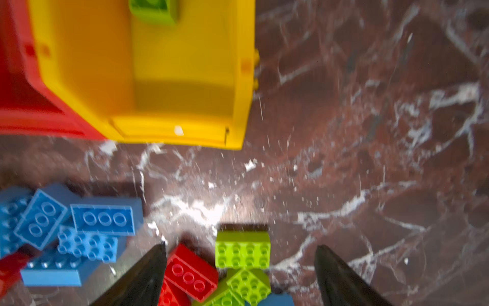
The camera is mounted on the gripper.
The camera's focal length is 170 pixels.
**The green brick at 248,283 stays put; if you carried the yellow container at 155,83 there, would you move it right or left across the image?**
right

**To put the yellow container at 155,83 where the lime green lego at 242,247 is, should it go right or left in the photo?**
right

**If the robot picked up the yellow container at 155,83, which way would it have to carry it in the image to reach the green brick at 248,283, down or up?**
down

